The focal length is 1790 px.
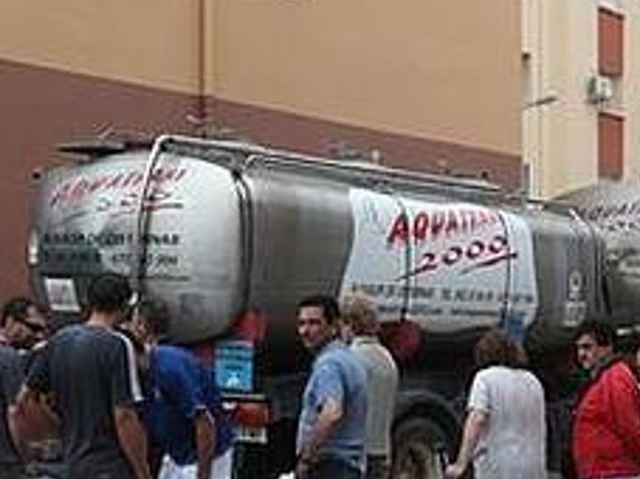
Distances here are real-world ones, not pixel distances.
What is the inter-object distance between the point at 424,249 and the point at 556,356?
99.3 inches

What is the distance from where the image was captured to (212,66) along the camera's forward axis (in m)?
16.3

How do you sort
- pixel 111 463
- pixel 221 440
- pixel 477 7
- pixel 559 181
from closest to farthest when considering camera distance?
pixel 111 463 < pixel 221 440 < pixel 477 7 < pixel 559 181

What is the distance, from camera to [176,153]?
39.9ft

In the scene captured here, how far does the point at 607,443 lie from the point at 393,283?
351cm

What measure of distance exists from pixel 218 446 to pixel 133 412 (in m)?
1.82

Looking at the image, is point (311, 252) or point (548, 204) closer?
point (311, 252)

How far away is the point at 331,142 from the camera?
18.0 metres

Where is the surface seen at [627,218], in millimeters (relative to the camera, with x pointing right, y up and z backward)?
(2857, 199, -16493)

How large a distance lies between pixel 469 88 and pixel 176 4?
206 inches

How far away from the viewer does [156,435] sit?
9.44 m

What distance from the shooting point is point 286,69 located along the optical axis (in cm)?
1740

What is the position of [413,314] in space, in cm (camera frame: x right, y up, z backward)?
(69, -55, -1321)

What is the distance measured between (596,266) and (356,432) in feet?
23.8

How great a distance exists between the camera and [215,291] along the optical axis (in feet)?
38.5

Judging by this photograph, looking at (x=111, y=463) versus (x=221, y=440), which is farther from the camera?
(x=221, y=440)

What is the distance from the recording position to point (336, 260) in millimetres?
12525

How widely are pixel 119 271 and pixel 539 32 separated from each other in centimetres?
2334

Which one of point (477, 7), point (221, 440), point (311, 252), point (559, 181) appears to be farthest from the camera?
point (559, 181)

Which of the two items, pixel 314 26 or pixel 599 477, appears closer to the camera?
pixel 599 477

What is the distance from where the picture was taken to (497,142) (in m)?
20.9

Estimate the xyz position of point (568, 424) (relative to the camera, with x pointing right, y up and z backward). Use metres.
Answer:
(2.11, -1.57, -15.09)

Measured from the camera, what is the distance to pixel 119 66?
15.4m
